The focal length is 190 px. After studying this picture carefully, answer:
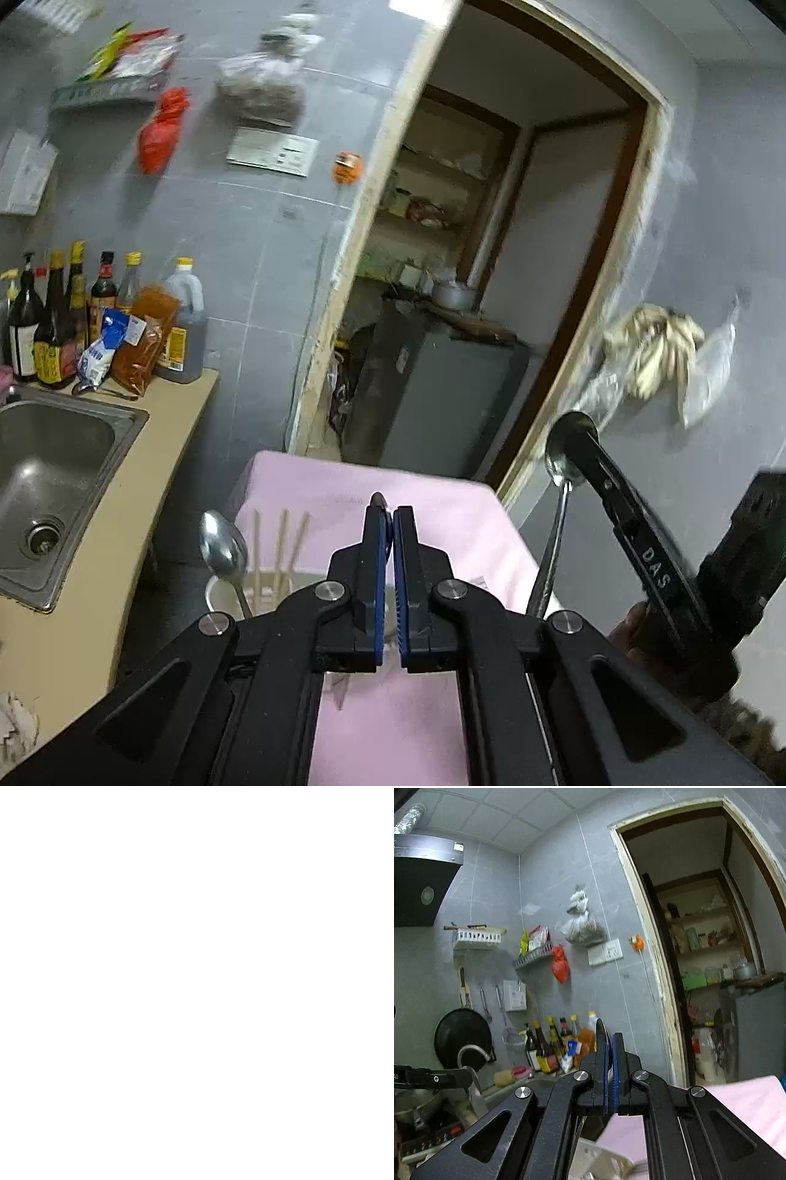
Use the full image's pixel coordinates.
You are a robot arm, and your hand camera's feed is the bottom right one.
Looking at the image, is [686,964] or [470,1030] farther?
[686,964]

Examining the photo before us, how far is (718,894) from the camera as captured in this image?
1535mm

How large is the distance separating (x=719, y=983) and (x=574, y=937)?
5.429 ft

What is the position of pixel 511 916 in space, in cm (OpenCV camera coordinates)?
(-52.6, -44.4, 109.6)

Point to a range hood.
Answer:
(409,890)

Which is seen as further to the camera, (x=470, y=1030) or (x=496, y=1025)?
(x=496, y=1025)

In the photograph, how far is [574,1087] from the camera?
70mm

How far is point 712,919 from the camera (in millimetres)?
1645

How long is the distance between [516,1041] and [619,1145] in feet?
2.589

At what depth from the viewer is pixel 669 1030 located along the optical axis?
2.398ft

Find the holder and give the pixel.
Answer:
(596,1159)

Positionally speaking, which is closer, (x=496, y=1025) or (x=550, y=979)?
(x=496, y=1025)

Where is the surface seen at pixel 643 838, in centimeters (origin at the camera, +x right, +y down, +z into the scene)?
(42.7, -128.2, 119.4)

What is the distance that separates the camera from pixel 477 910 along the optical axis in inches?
34.63

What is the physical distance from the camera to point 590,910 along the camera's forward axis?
2.881ft

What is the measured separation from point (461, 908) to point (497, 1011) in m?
0.621

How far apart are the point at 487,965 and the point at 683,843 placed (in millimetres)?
1958

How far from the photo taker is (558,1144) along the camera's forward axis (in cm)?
4.1

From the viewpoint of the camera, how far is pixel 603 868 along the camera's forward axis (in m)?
0.824
